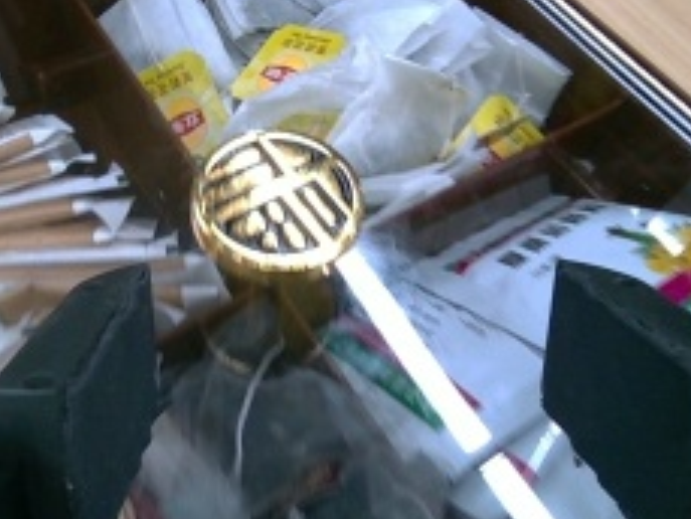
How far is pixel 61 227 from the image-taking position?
0.541ft

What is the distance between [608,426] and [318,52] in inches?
5.70

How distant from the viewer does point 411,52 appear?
7.85 inches

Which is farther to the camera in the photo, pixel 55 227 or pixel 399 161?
pixel 399 161

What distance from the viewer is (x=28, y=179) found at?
17.1 centimetres

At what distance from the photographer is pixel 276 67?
19.4cm

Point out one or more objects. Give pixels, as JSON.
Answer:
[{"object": "round brass knob", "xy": [279, 212]}]

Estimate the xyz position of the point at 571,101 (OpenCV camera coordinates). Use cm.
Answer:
(6.9, -4.9, 20.6)

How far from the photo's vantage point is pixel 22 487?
0.06 meters

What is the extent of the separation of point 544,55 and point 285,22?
81mm

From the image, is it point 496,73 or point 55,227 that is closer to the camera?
point 55,227

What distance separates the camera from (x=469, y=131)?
0.644ft

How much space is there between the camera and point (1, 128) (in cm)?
17.4

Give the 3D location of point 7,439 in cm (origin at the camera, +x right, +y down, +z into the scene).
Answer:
(-3.4, 1.8, 6.4)

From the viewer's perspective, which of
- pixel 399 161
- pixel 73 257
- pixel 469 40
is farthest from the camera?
pixel 469 40

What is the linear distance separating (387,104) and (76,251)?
0.09 m

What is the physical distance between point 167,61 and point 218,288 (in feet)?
0.25

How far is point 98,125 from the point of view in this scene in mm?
190
